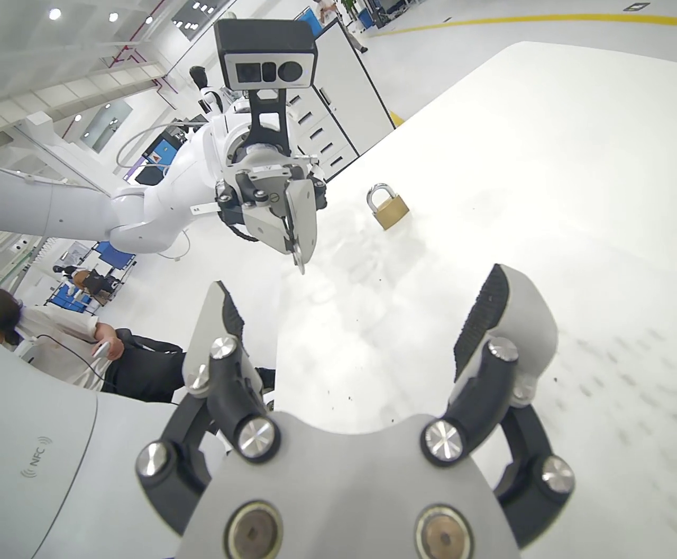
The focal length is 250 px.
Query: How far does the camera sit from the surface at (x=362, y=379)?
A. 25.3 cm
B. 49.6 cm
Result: A.
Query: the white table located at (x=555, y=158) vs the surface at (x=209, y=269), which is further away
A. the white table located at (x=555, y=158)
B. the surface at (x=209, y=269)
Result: B.
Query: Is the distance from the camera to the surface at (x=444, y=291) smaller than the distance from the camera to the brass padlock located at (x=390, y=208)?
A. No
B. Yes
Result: B.
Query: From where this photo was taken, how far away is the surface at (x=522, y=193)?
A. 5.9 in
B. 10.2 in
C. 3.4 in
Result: B.
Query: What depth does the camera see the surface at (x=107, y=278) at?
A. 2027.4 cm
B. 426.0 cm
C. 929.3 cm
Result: B.
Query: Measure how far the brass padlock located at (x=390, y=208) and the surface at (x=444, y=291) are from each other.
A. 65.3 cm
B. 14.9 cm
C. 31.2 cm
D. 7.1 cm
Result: B.
